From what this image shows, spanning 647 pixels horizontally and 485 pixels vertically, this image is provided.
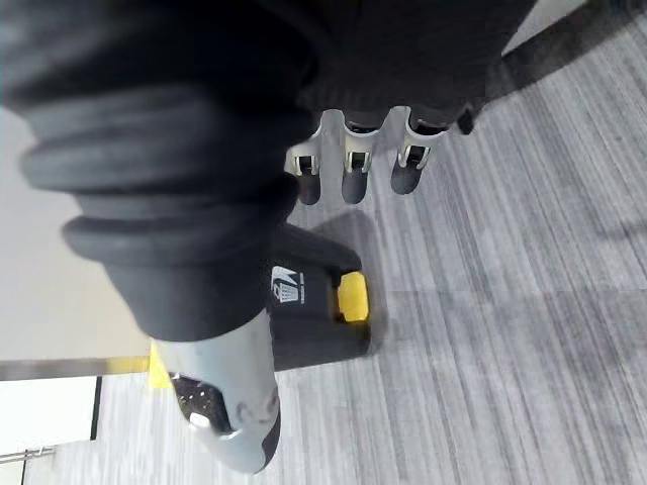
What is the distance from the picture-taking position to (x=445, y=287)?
2.119 feet

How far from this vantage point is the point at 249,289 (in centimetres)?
5.4

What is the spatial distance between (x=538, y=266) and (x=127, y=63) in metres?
0.657

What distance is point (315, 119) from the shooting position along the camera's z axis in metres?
0.068

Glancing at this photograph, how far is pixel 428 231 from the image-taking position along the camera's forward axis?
27.38 inches

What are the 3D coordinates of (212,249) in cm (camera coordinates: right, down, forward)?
(-1.6, -0.1, 4.7)

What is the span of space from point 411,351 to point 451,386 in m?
0.100

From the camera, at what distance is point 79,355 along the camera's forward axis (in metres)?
0.564

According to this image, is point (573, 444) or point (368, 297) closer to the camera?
point (573, 444)

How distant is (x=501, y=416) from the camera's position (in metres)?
0.535

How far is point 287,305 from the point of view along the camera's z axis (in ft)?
1.832

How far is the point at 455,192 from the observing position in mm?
667

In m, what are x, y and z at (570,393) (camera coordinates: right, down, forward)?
(0.401, 0.223, 0.479)

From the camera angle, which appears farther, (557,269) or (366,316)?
(366,316)

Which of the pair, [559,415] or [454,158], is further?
[454,158]

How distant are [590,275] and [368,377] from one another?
1.568 feet

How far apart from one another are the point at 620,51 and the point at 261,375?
2.569 ft

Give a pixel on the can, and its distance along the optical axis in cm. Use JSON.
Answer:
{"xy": [314, 314], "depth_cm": 61.9}
